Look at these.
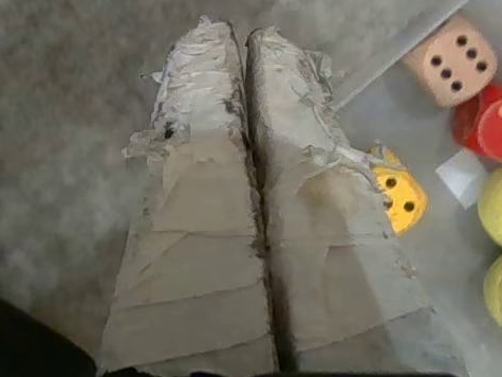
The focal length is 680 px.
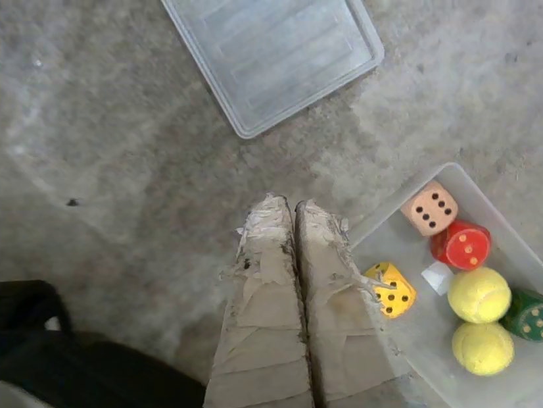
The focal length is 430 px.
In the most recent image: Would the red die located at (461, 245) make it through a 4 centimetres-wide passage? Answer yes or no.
no

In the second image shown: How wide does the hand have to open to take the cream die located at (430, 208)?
approximately 4.8 centimetres

